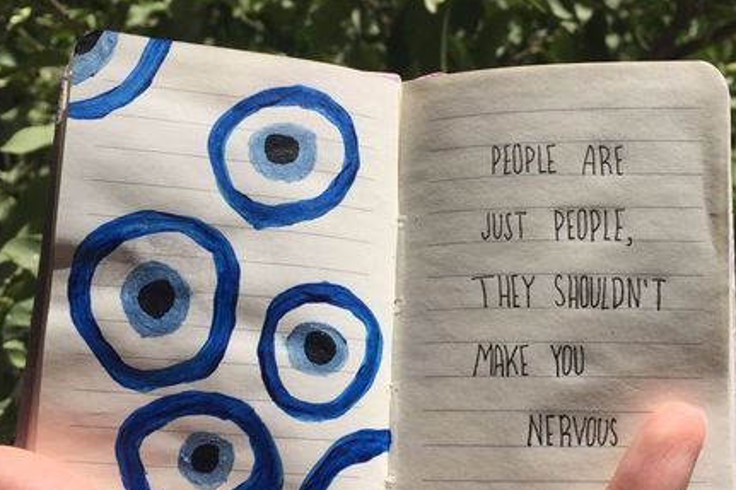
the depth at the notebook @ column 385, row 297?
Approximately 34.6 cm.

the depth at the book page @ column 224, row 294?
Approximately 33.8 cm.

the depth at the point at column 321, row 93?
Approximately 35.1 cm.

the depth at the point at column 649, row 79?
Approximately 34.5 cm.

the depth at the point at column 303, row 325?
Approximately 34.0 cm.

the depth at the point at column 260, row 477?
Approximately 33.5 cm.

